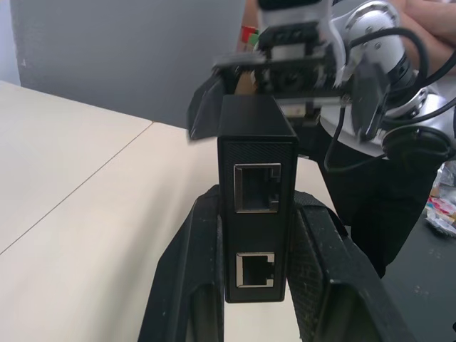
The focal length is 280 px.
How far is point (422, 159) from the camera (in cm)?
32.1
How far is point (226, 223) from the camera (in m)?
0.08
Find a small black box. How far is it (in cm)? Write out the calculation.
Pixel: (257, 142)
Edges: (221, 198), (293, 198)
Size in pixels = 293 - 221 = 72 px
Real size: about 2.0 cm
Depth = focal length * real size / size in pixels = 280 * 2.0 / 72 = 7.8 cm
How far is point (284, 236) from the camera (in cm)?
7.9
